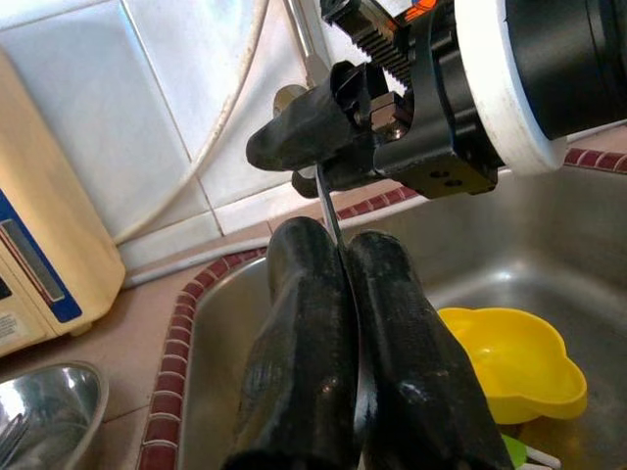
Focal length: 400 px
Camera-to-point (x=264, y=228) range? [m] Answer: about 0.468 m
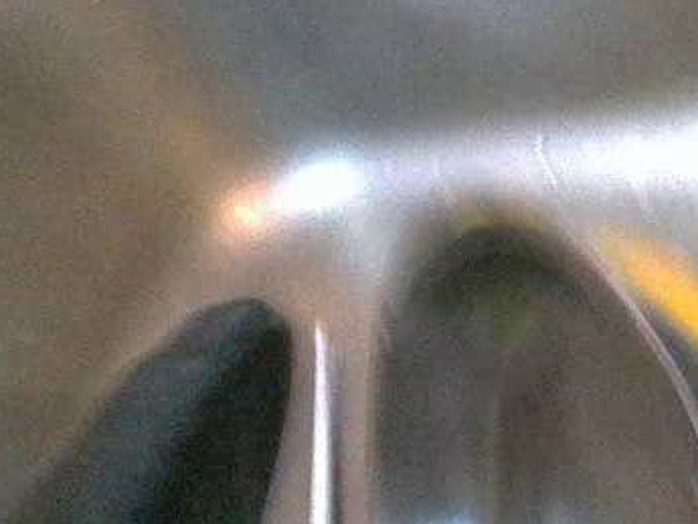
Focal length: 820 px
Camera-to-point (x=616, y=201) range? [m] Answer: about 0.283 m
